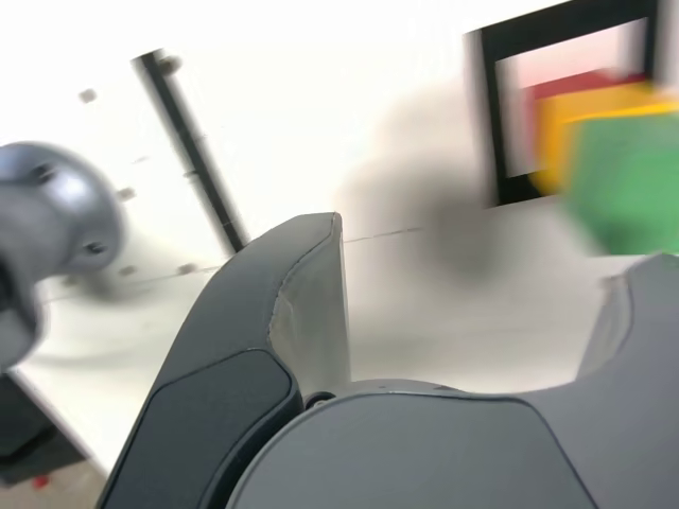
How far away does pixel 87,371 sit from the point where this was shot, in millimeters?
405 millimeters
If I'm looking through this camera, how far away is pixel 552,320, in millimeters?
311 millimeters
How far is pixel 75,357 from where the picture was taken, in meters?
0.396 meters
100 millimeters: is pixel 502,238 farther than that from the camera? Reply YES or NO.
YES
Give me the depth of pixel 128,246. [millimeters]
319 millimeters
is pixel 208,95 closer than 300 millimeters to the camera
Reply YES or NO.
YES
